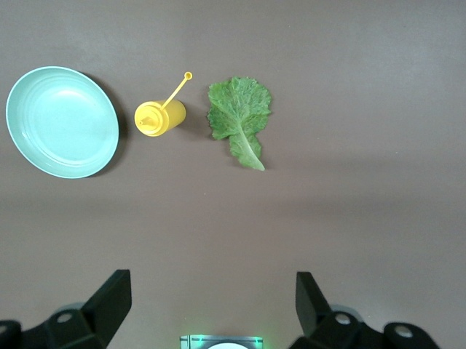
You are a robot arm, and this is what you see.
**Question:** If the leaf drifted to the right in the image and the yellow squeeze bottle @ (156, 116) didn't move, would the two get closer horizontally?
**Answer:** No

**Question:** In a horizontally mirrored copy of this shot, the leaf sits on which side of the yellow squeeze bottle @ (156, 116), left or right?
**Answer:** Left

